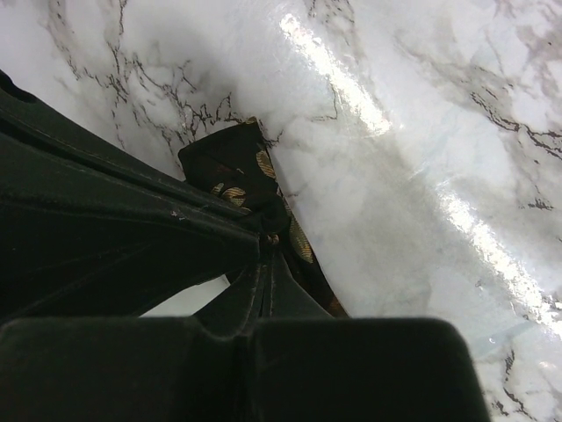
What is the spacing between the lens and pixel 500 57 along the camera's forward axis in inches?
4.86

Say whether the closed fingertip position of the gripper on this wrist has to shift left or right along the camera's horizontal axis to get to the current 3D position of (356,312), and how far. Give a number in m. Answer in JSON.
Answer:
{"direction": "right", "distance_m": 0.038}

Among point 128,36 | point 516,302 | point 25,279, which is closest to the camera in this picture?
point 25,279

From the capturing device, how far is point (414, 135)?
13.4 cm

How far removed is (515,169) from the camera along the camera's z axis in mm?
128

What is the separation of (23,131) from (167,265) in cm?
5.0

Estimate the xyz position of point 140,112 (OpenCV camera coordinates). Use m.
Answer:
(-0.067, -0.047, 0.161)

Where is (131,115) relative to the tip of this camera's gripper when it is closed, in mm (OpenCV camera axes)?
(-66, -66, 14)

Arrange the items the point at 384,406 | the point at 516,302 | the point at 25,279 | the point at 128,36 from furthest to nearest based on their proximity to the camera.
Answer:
the point at 128,36, the point at 516,302, the point at 25,279, the point at 384,406

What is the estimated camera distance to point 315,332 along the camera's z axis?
3.3 centimetres

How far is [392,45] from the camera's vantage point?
5.18 inches

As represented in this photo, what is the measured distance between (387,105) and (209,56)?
0.079 m

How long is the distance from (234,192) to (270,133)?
35 millimetres

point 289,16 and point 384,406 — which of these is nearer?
point 384,406

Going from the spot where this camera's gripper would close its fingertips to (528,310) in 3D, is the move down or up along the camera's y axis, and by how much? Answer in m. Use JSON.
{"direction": "down", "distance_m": 0.019}

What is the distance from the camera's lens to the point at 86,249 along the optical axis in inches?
3.46

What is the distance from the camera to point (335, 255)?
0.489 ft

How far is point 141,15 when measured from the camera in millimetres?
154

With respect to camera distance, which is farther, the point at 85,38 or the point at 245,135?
the point at 85,38

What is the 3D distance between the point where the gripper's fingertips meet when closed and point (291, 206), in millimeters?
24

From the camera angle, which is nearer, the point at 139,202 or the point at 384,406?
the point at 384,406

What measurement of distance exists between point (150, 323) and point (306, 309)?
5.5 cm

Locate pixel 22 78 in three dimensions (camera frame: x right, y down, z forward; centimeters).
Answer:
(-13.4, -6.9, 17.5)

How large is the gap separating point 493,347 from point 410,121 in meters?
0.097

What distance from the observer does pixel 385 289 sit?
14.6cm

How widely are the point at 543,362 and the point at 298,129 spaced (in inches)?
5.34

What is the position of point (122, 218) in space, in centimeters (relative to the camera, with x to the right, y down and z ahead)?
(-3.9, 0.1, 8.3)
